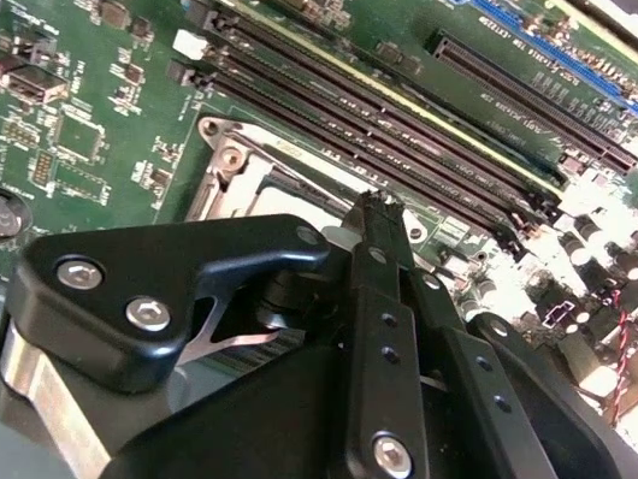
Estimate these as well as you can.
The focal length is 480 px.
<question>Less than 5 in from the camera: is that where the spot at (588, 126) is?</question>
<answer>No</answer>
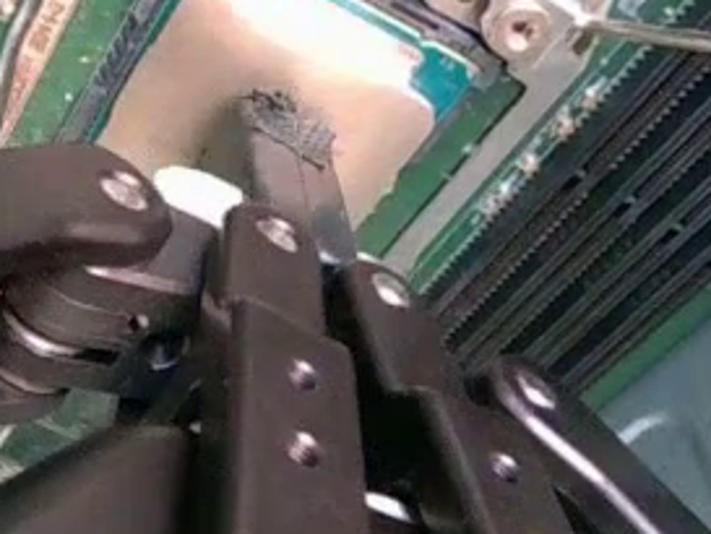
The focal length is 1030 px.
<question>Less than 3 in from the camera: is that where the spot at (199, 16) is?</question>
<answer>No</answer>
